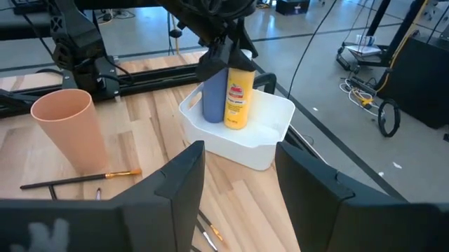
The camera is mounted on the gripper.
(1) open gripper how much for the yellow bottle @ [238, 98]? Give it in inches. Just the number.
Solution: 1.9
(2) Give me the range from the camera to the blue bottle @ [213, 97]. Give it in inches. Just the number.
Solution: 17.4
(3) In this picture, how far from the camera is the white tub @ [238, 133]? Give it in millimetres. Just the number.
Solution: 486
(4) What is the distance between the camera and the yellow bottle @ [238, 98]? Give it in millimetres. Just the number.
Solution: 427
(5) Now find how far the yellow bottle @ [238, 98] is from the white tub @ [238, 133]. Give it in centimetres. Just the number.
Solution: 9.0
